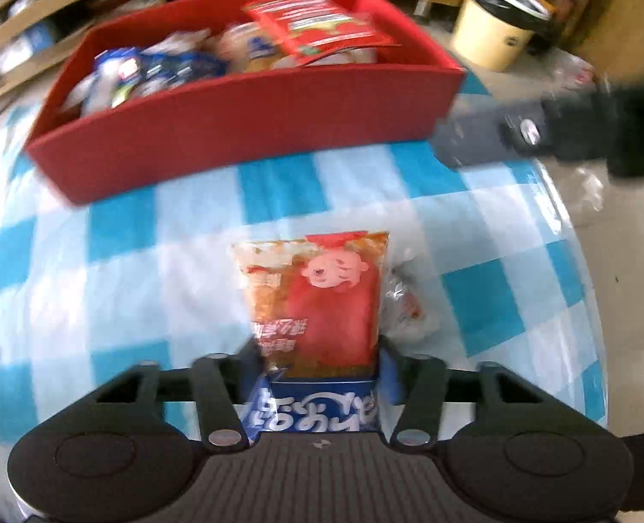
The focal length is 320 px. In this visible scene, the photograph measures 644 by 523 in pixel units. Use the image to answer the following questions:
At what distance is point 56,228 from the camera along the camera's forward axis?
0.15 metres

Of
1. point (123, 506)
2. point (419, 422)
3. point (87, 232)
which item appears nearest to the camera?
point (123, 506)

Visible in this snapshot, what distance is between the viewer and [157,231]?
0.534 feet

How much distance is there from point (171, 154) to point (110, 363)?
0.402ft

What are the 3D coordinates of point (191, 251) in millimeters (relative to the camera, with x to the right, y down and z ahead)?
(-70, -6, 161)

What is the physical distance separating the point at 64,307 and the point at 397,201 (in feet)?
0.69

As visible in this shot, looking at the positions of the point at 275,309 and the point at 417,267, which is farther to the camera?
the point at 417,267

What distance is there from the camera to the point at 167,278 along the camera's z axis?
154mm

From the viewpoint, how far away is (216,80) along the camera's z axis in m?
0.14

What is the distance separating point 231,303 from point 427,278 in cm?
10.8

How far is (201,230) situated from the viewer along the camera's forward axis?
0.17 meters

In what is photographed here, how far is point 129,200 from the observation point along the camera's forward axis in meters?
0.17

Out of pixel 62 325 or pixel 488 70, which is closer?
pixel 62 325

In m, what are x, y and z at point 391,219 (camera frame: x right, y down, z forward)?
(0.041, -0.025, 0.185)

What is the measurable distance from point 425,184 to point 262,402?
163 mm

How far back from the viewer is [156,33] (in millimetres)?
223

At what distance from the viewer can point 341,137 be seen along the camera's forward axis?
195mm

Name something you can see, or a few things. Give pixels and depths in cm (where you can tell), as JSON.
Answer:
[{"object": "small clear wrapper", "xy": [407, 305]}, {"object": "blue-and-white checked cloth", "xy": [108, 280], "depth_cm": 14.8}, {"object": "orange-red snack packet", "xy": [322, 297], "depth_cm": 12.4}, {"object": "cream bucket", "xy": [492, 33], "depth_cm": 63.0}, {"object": "red box", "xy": [245, 114], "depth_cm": 16.2}]
